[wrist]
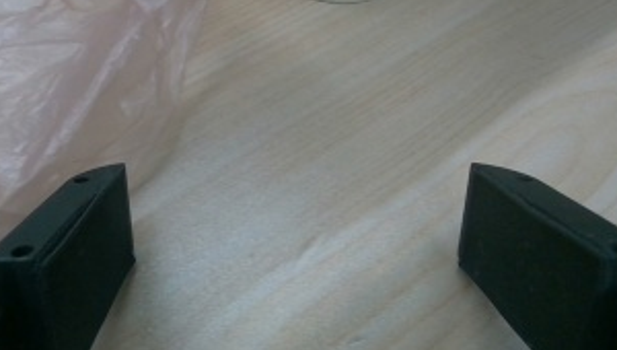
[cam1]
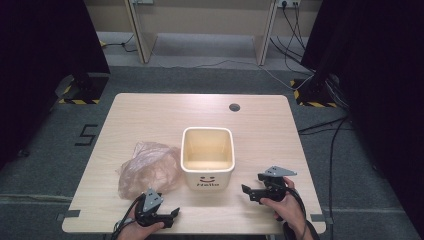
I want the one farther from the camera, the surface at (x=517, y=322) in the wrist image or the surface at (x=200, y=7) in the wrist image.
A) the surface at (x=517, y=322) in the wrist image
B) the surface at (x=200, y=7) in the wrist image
B
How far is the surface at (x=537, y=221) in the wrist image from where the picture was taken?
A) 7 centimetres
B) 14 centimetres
A
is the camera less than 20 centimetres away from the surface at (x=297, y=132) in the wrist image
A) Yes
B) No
A
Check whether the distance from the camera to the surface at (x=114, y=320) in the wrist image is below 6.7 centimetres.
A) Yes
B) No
B
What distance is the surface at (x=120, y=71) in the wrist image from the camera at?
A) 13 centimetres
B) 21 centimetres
A
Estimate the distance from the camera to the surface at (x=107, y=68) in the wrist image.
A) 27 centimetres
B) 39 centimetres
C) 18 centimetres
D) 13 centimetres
D
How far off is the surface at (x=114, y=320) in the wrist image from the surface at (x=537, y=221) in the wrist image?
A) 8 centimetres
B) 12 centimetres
A
